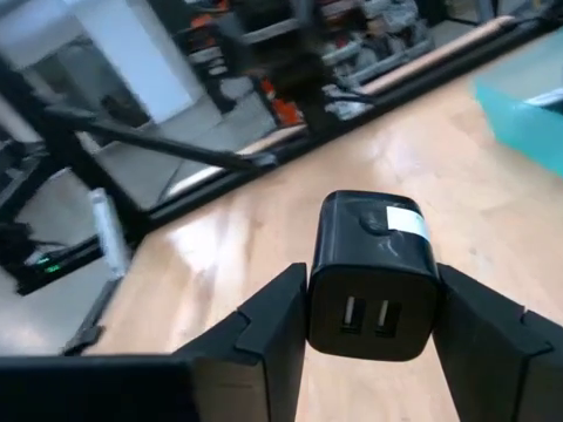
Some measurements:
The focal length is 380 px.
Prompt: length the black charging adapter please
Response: Approximately 1.9 in.

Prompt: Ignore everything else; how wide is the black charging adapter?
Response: Around 1.2 in, I'd say.

